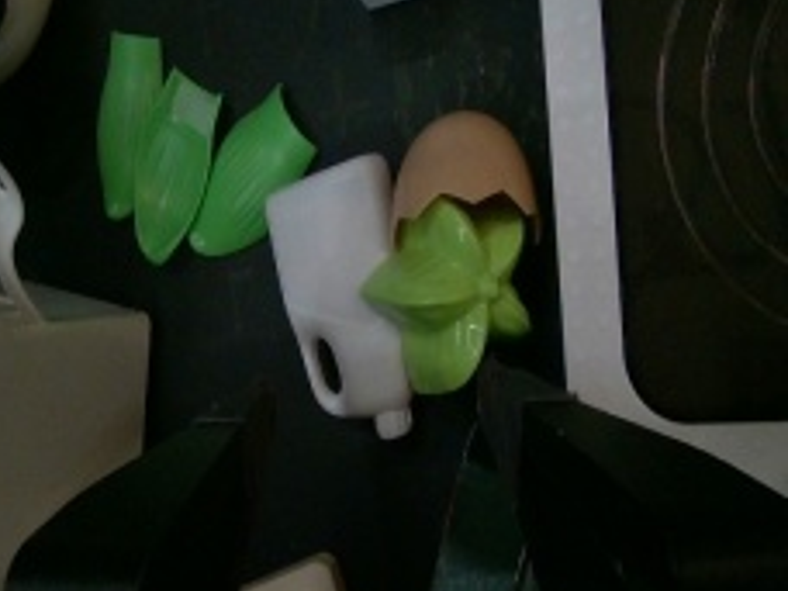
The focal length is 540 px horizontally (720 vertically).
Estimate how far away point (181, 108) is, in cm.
20.3
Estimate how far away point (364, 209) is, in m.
0.17
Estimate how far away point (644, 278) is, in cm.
15.7
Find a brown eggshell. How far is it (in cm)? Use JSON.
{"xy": [471, 157], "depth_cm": 14.8}
